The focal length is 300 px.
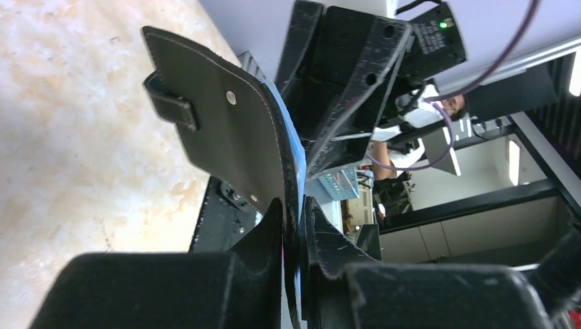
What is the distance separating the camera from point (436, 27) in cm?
24.7

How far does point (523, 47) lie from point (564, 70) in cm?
346.9

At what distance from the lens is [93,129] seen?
29.3 centimetres

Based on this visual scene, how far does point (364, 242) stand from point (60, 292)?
3121 millimetres

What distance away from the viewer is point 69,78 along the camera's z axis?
0.286 metres

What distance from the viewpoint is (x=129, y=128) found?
0.333 metres

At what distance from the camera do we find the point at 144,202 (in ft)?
1.054

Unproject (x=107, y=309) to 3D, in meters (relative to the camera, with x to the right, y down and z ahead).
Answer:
(-0.019, 0.015, 0.031)

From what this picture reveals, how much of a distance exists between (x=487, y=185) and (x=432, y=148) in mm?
3995

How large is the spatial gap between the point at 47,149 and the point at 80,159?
0.027 meters

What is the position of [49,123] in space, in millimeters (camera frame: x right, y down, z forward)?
(-208, -35, 257)

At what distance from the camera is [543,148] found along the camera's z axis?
12.136ft

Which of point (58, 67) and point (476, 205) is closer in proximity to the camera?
point (58, 67)

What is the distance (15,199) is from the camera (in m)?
0.220

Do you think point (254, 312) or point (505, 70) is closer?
point (254, 312)

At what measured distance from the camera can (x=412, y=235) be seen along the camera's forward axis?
13.772ft

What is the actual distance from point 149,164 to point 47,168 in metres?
0.106

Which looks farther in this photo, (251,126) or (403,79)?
(403,79)

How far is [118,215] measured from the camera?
0.289 meters

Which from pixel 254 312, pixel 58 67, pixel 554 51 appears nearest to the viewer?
pixel 254 312

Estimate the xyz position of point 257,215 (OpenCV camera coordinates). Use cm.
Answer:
(-5.8, 8.9, 51.8)

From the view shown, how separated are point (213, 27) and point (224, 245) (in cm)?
42.8

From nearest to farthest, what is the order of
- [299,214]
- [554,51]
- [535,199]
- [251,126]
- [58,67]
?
[299,214], [251,126], [58,67], [554,51], [535,199]
